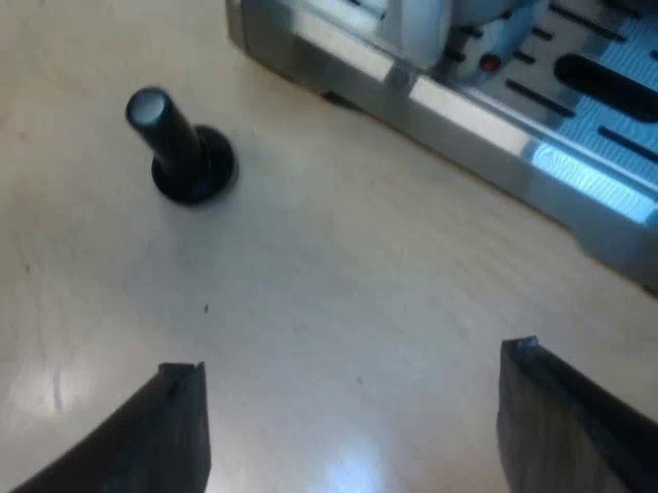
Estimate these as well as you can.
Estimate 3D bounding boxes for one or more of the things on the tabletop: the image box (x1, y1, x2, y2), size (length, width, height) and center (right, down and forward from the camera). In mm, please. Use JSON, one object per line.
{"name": "black coffee tamper", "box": [125, 87, 237, 204], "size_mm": [47, 40, 69], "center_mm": [-81, -54, 350]}

